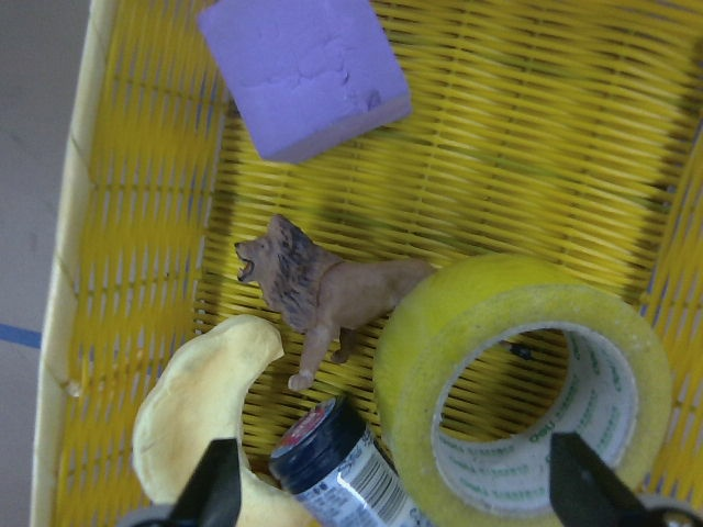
Is it more than 27 centimeters from the camera to the surface at column 643, row 348?
Answer:
no
Find the real distance, not the image one, between the surface at column 203, row 350 and the surface at column 643, row 348. A rough figure will do. Tell me briefly.
Answer:
Around 18 centimeters.
I'd like the distance from the camera to the surface at column 620, row 225. A rough figure will do. Tell me briefly.
Answer:
I'd estimate 24 centimeters.
What distance separates the surface at column 510, row 56 from the camera? A rough figure will do. Tell me briefly.
Answer:
Roughly 24 centimeters.
depth from camera for the surface at column 203, row 350
A rough figure will do. Tell me briefly.
Answer:
The surface at column 203, row 350 sits about 23 centimeters away.
Estimate the camera's range to the surface at column 647, row 143. A rough figure will do. Tell me briefly.
Answer:
Somewhere near 23 centimeters.
What's the camera depth reading for the surface at column 148, row 421? A rough figure will do. Tell me briefly.
Answer:
Roughly 23 centimeters from the viewpoint.
